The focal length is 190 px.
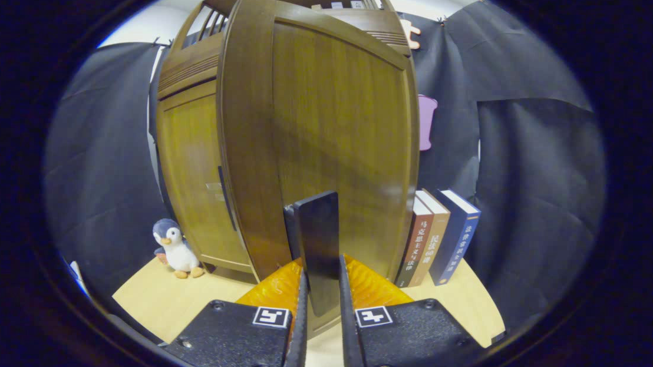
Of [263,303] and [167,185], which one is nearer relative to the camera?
[263,303]

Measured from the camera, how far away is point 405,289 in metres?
0.415

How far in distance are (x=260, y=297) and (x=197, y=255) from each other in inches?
20.58

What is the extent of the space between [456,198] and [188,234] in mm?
701

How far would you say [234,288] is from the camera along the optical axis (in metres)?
0.435

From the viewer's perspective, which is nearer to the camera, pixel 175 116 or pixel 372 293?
pixel 372 293

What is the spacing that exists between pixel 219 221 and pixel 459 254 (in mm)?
568

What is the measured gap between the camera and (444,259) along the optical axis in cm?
37.7

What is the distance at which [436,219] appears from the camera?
1.096 feet

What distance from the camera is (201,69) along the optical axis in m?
0.248

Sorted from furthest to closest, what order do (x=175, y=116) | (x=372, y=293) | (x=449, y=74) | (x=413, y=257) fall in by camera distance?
(x=449, y=74) → (x=413, y=257) → (x=175, y=116) → (x=372, y=293)

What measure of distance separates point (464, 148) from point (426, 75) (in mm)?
471

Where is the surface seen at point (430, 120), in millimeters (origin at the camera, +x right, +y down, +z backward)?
(498, -341, -761)

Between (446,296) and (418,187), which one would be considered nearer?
(446,296)

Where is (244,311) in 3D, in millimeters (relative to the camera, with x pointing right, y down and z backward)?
(-36, 65, -60)

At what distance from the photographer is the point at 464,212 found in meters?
0.319

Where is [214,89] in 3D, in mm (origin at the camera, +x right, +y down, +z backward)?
(-206, -198, -266)

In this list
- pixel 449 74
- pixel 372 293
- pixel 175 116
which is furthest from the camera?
pixel 449 74

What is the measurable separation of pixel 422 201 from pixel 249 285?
1.810 ft

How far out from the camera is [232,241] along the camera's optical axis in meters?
0.386

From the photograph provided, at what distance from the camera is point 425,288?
15.66 inches

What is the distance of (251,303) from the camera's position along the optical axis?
7.4 centimetres

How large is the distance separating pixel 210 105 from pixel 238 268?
44.6 centimetres
